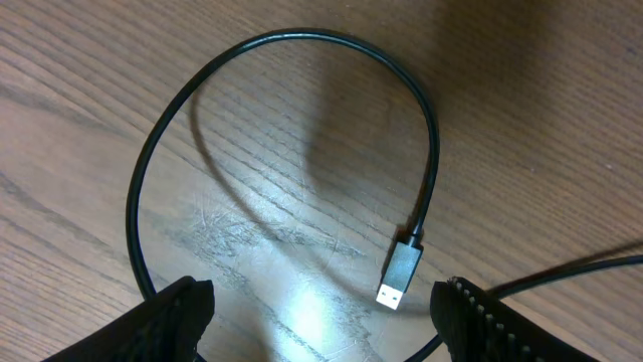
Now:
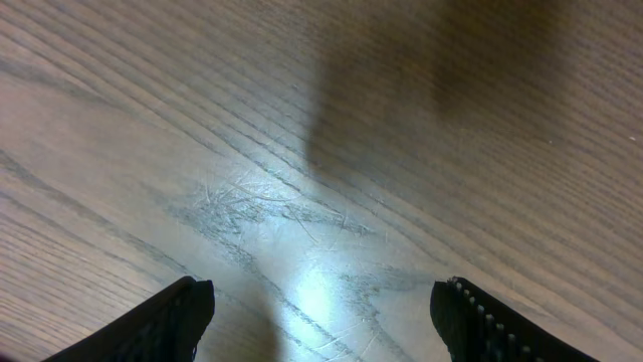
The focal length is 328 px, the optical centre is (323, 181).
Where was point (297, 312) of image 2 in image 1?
[290, 333]
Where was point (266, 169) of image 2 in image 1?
[261, 194]
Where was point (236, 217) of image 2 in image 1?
[231, 240]
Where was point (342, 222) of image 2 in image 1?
[334, 245]
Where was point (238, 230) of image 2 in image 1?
[233, 253]
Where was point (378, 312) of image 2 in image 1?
[369, 333]
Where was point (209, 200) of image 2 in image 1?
[205, 223]
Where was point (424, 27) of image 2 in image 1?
[411, 62]
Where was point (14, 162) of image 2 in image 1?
[14, 185]
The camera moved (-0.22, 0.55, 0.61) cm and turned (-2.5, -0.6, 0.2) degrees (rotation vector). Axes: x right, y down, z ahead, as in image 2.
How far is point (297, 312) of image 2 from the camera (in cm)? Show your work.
Same point in image 1: (290, 333)
Lens distortion: small
Without the rotation = (290, 333) rotated by (2.5, 0.6, -0.2) degrees = (295, 316)
Shift in y = 316 - 312 = 4 px, too small to triangulate
Estimated depth ≈ 19.1 cm
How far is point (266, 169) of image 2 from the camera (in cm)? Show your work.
Same point in image 1: (261, 194)
Lens distortion: small
Without the rotation = (261, 194) rotated by (2.5, 0.6, -0.2) degrees = (265, 180)
Shift in y = 180 - 169 = 11 px
Pixels from centre = 180 - 181 = -1 px
Depth = (focal length · move down - pixels from centre · move ahead) / shift = (328 · 0.55 - (-1) · 0.61) / 11 = (180.4 - (-0.61)) / 11 = 181.01 / 11 = 16.5 cm
